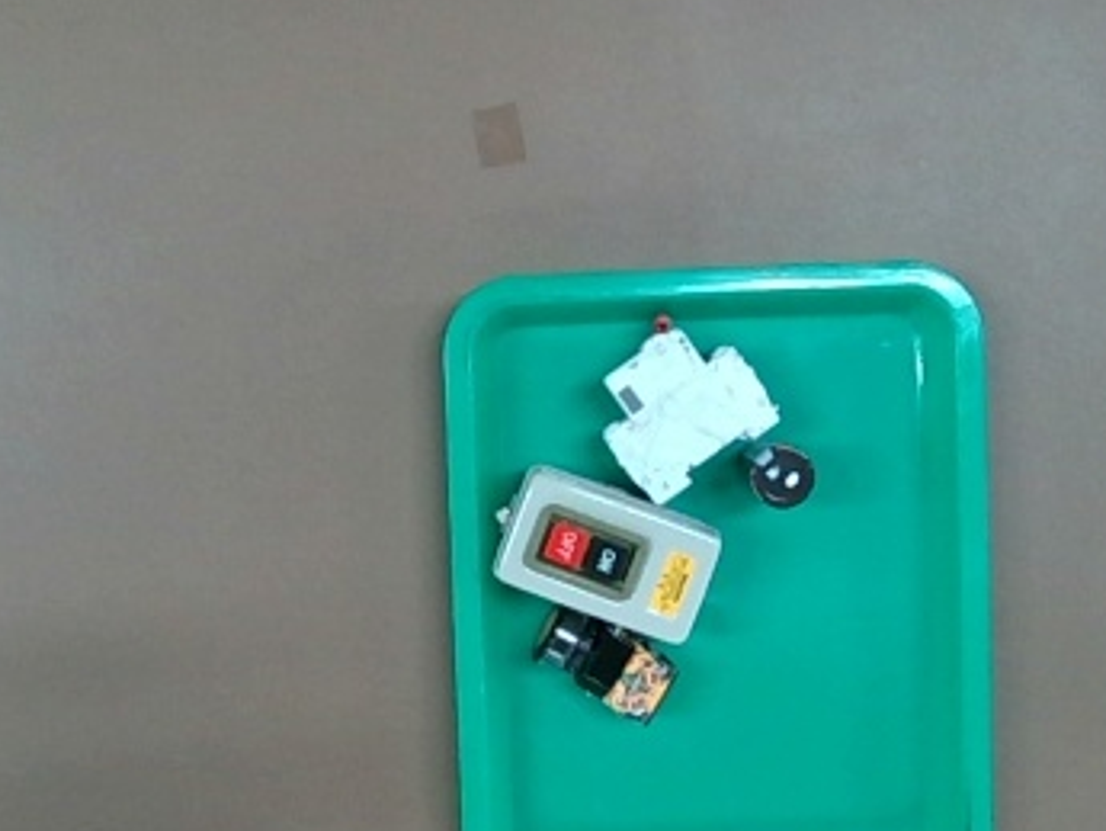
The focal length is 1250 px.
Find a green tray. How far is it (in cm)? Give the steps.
Position in the image: (819, 733)
Endpoints: (453, 609), (985, 592)
Size in pixels = sqrt((985 - 453)^2 + (609 - 592)^2) = 532 px
Physical size: about 26.3 cm
Distance = focal length * physical size / size in pixels = 1250 * 26.3 / 532 = 61.8 cm
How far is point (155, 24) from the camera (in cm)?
62.6
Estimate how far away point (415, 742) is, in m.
0.64
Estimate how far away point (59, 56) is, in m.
0.63
